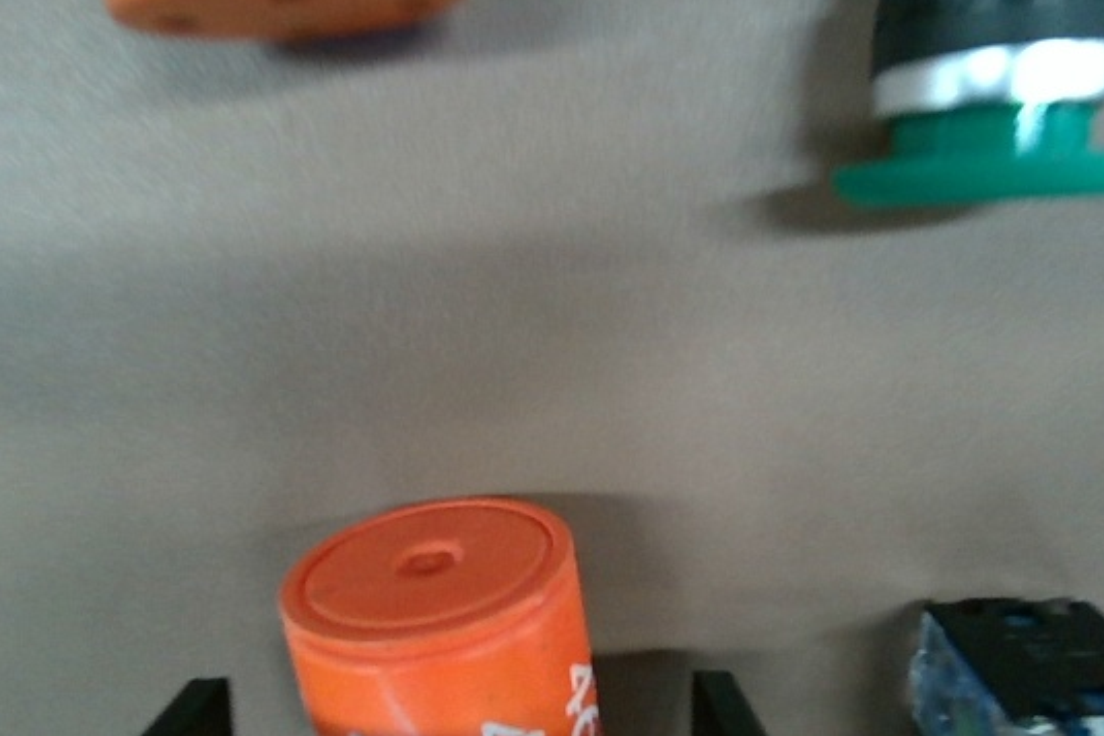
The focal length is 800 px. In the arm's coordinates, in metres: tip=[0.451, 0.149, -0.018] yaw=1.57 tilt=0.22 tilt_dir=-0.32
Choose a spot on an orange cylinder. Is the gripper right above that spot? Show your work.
Orange cylinder: pixel (459, 704)
Going straight down, the gripper lands at: (465, 694)
Error right in the picture ≈ 0.007 m
Error up in the picture ≈ 0.037 m
Picture right, in the arm's axes = (cos(yaw), sin(yaw)) = (cos(1.57), sin(1.57)) = (0.001, 1.000)
Picture up, in the arm's axes = (-sin(yaw), cos(yaw)) = (-1.000, 0.001)
Move = error right × picture right + error up × picture up = 0.007 × (0.001, 1.000) + 0.037 × (-1.000, 0.001) = (-0.037, 0.007) m
New position = tip + move = (0.451, 0.149) + (-0.037, 0.007) = (0.414, 0.156) m
Distance to move = √((-0.037)² + 0.007²) = 0.038 m
Lined up (within 0.02 m)? 0.038 ≥ 0.02, so no
